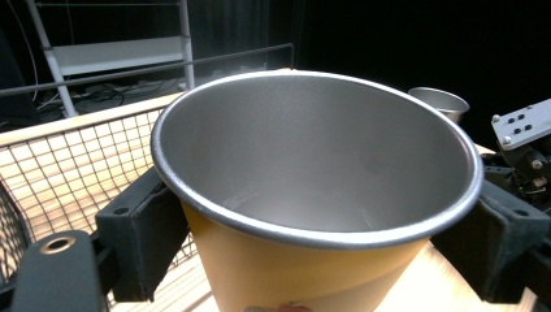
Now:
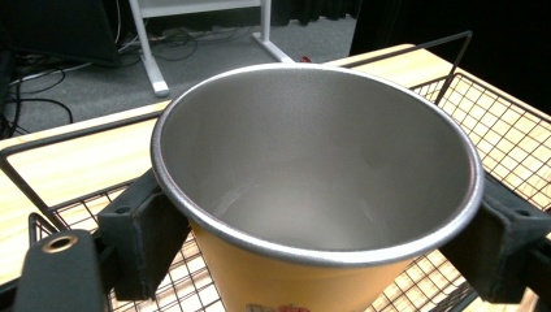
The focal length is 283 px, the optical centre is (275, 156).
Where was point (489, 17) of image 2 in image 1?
[360, 54]
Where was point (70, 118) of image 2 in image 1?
out of view
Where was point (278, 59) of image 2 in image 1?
hidden
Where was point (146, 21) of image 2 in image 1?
[67, 80]
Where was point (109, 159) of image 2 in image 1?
[29, 155]
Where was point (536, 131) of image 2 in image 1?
hidden
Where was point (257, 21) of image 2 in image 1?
[182, 74]
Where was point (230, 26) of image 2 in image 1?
[156, 80]
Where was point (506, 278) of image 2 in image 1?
on the gripper
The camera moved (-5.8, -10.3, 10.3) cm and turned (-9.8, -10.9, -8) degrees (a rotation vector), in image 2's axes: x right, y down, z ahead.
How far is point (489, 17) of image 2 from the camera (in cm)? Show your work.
Match in image 1: (360, 54)
Lens distortion: small
Corrected for the turn = (360, 54) rotated by (9.8, 10.9, 8) degrees = (453, 2)
Disparity in x = 453 − 489 = -36 px
Pixels from centre = 453 − 275 = 178 px
Depth = (focal length × move right − pixels from centre × move ahead) / disparity = (283 × (-5.8) − 178 × 10.3) / (-36) = (-1641.4 − 1833.4) / (-36) = -3474.8 / (-36) = 96.5 cm
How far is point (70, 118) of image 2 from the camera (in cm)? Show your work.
Match in image 1: out of view, so can't triangulate
Depth ≈ 124.7 cm
